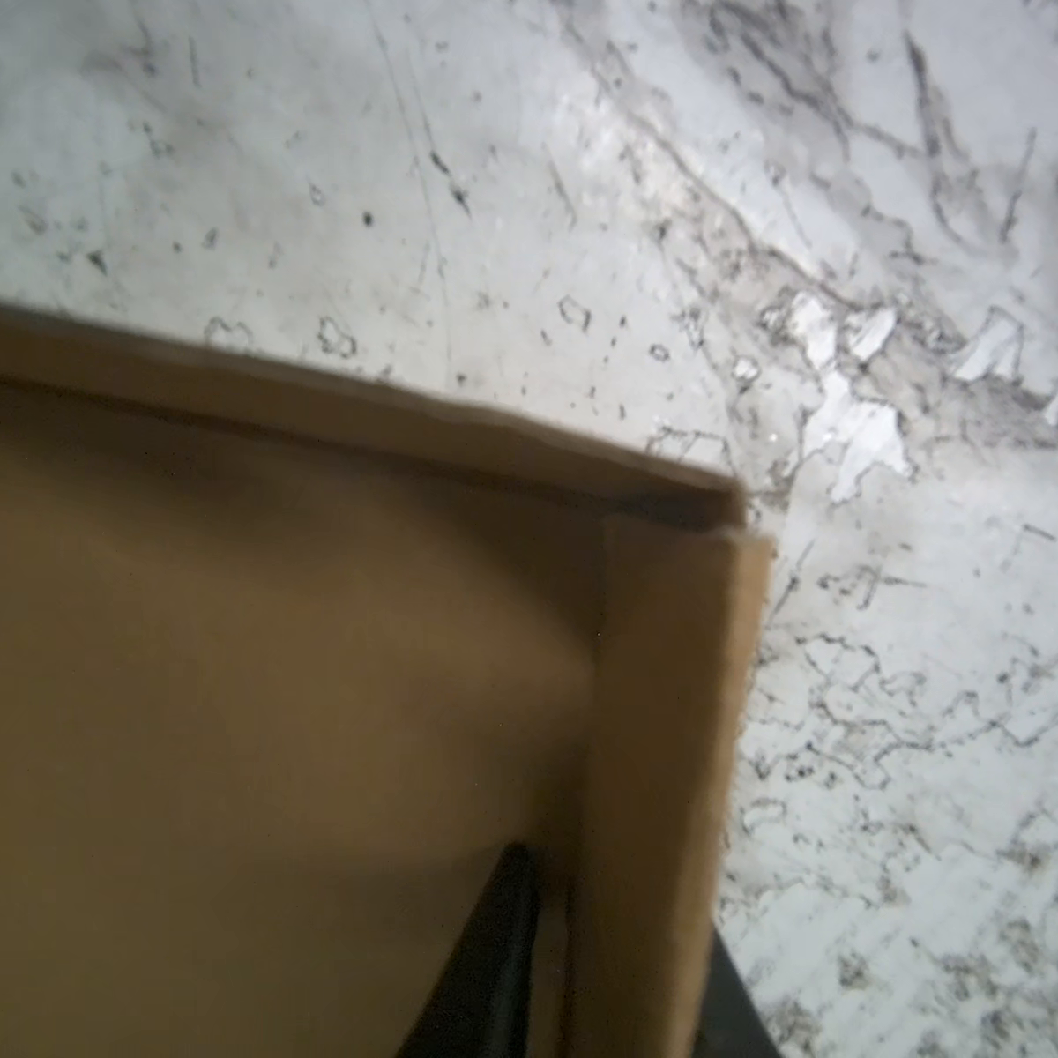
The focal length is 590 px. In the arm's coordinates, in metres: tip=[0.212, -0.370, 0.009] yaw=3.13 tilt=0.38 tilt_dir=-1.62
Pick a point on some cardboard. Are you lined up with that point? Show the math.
Cardboard: at (97, 711)
Where the gripper would land: (584, 874)
Gap right in the picture ≈ -0.069 m
Gap up in the picture ≈ 0.029 m
Picture right, in the arm's axes = (cos(yaw), sin(yaw)) = (cos(3.13), sin(3.13)) = (-1.000, 0.012)
Picture up, in the arm's axes = (-sin(yaw), cos(yaw)) = (-0.012, -1.000)
Move = gap right × picture right + gap up × picture up = -0.069 × (-1.000, 0.012) + 0.029 × (-0.012, -1.000) = (0.069, -0.030) m
Goal = tip + move = (0.212, -0.370) + (0.069, -0.030) = (0.281, -0.400) m
Length of the move = √(0.069² + (-0.030)²) = 0.075 m
Lined up (within 0.02 m)? 0.075 ≥ 0.02, so no
